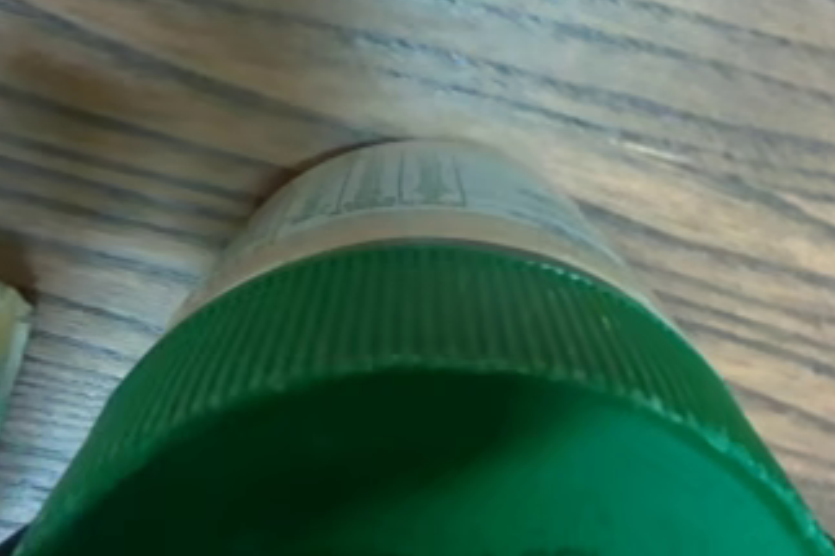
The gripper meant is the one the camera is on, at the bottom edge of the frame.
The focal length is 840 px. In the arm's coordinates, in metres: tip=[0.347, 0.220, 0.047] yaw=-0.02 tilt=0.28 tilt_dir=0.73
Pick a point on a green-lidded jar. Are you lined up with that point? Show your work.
Green-lidded jar: at (554, 464)
Spot straight below the gripper: (384, 369)
Error right in the picture ≈ -0.001 m
Error up in the picture ≈ 0.028 m (measured in the arm's xy plane; from this camera angle, the point appears below the landing spot)
Picture right, in the arm's axes = (cos(yaw), sin(yaw)) = (cos(-0.02), sin(-0.02)) = (1.000, -0.020)
Picture up, in the arm's axes = (-sin(yaw), cos(yaw)) = (0.020, 1.000)
Move = error right × picture right + error up × picture up = -0.001 × (1.000, -0.020) + 0.028 × (0.020, 1.000) = (0.000, 0.028) m
New position = tip + move = (0.347, 0.220) + (0.000, 0.028) = (0.347, 0.248) m
Length of the move = √(0.000² + 0.028²) = 0.028 m
Lined up (within 0.02 m)? 0.028 ≥ 0.02, so no
